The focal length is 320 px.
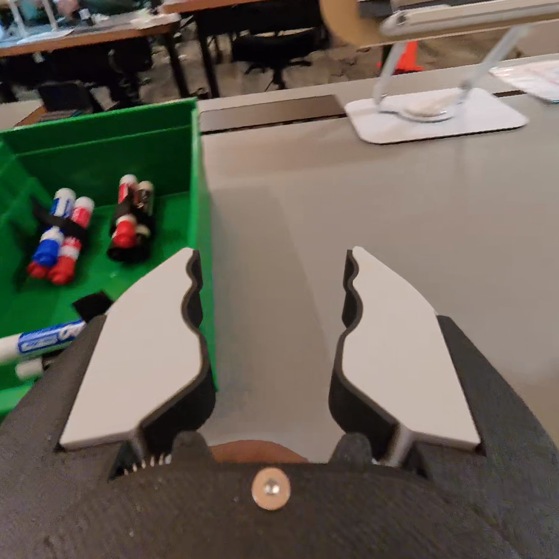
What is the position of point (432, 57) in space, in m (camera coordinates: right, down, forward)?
(1.427, -2.079, 2.936)

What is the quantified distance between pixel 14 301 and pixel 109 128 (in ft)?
0.628

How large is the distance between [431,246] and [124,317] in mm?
279

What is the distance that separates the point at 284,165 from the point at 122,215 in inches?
8.54

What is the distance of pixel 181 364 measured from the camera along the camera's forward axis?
76 millimetres

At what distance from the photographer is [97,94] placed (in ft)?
7.293

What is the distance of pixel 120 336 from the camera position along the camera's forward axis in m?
0.083

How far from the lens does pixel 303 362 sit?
22.8 centimetres

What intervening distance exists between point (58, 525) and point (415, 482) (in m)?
0.054

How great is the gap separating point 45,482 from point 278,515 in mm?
40

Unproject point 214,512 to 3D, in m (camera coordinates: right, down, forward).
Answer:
(-0.010, 0.034, 0.048)

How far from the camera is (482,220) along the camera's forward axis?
0.311m

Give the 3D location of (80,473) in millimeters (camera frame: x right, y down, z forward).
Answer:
(-35, 34, 56)

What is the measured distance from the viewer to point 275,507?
0.053 meters

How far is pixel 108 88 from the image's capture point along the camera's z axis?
7.172 ft

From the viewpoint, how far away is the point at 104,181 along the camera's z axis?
359mm

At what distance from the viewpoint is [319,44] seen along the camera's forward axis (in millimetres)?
1880

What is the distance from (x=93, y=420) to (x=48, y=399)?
0.042ft
